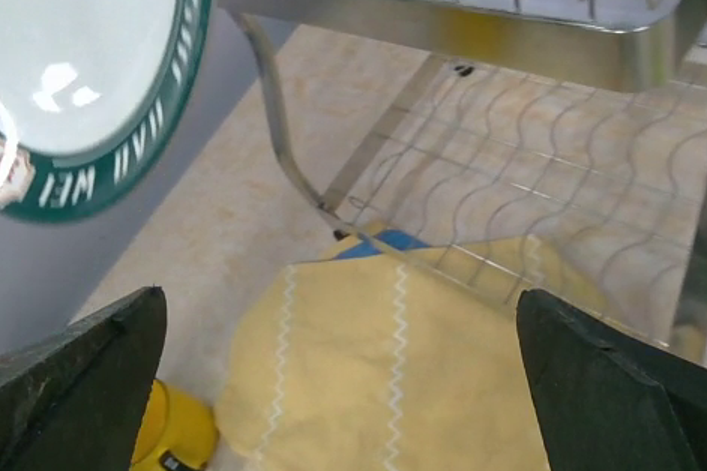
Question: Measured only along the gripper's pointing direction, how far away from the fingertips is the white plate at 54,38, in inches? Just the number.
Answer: 4.8

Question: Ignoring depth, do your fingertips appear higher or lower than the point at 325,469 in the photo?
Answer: higher

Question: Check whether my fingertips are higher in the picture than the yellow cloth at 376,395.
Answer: yes

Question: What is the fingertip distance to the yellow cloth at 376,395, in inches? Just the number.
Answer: 16.5

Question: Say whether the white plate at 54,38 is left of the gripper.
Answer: yes

